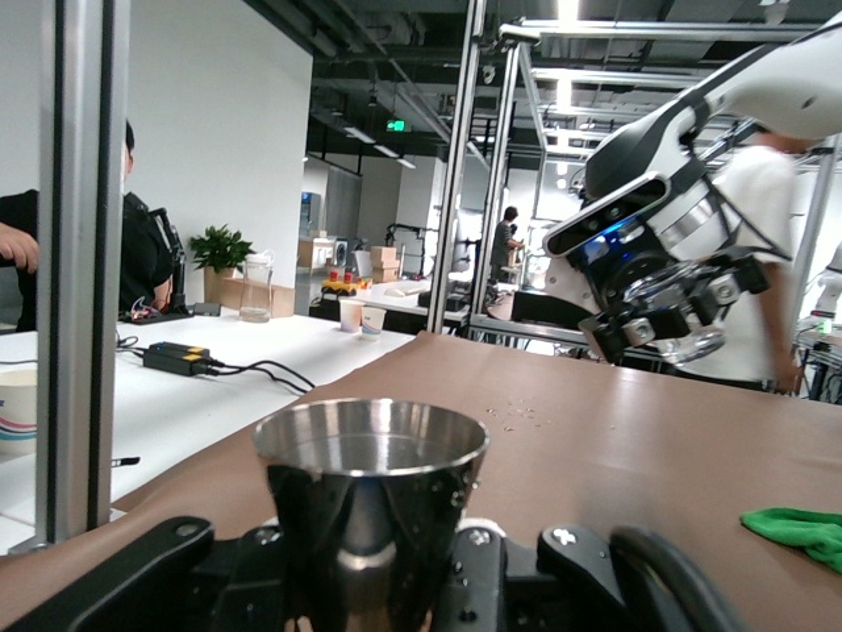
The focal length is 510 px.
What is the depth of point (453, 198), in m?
1.518
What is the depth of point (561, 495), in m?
0.620
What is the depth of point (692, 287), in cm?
31.2
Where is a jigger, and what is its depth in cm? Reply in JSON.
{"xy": [372, 477], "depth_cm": 9.0}
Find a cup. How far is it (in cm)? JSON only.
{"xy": [19, 385], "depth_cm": 56.5}
